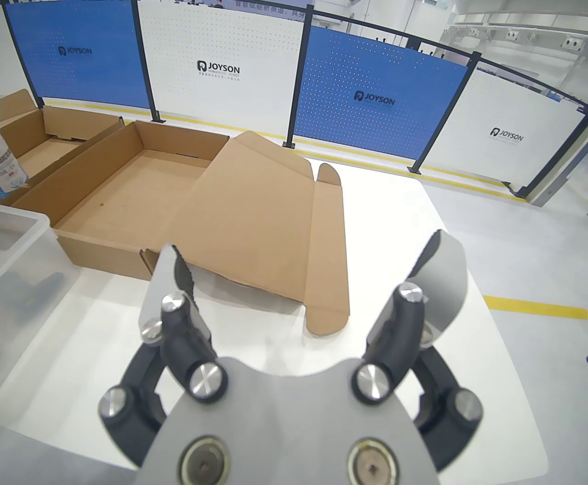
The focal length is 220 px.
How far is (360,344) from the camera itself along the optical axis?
0.274 metres

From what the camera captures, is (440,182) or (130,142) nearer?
(130,142)

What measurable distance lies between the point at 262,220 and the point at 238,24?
7.552 ft

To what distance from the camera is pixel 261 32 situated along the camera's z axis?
179.3cm

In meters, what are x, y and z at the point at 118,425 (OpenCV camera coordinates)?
(-0.049, 0.053, 0.055)

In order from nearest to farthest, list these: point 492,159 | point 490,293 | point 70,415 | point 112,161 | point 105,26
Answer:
1. point 70,415
2. point 112,161
3. point 490,293
4. point 105,26
5. point 492,159

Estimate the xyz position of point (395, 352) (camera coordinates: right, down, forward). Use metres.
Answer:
(0.031, 0.036, 0.065)

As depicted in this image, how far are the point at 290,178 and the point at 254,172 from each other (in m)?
0.080

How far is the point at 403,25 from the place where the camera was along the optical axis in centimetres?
235.3

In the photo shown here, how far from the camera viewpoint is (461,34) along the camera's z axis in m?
2.422

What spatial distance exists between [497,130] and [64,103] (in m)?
4.743

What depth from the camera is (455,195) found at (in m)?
2.220

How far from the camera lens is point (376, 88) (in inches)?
78.81

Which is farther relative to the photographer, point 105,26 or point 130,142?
point 105,26

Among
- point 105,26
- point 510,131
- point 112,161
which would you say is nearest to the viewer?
point 112,161

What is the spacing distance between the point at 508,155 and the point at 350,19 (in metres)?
2.164

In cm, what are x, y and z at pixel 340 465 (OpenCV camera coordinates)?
(1.0, 5.0, 4.5)

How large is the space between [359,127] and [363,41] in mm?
736

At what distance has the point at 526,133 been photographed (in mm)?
2058

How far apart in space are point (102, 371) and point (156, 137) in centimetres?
45.5

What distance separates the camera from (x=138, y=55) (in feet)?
6.404

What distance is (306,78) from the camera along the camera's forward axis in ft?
6.622

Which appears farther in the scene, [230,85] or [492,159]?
[492,159]
